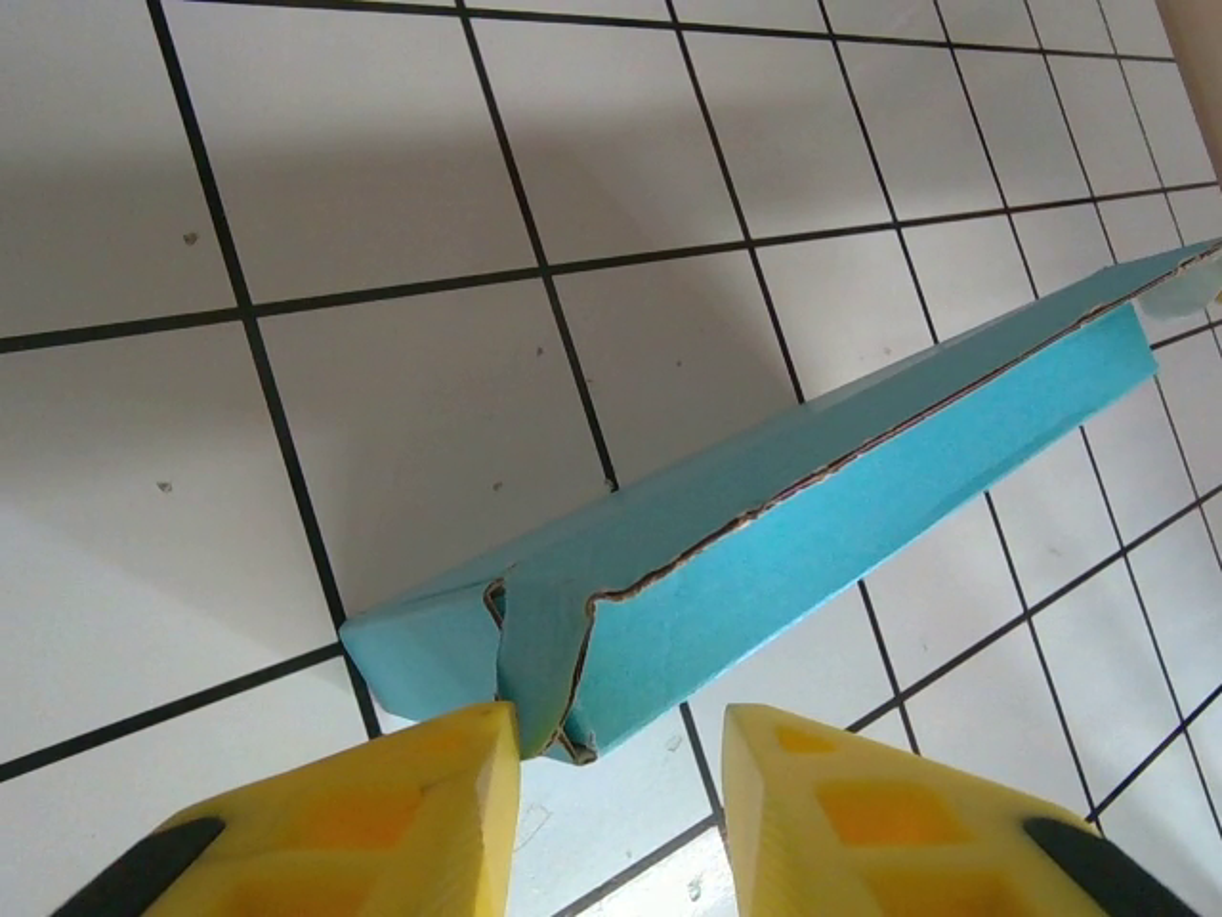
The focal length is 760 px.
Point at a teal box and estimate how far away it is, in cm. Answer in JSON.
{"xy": [592, 621], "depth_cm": 9.6}
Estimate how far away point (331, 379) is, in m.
0.226
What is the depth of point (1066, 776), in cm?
35.5
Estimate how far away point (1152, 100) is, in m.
0.542
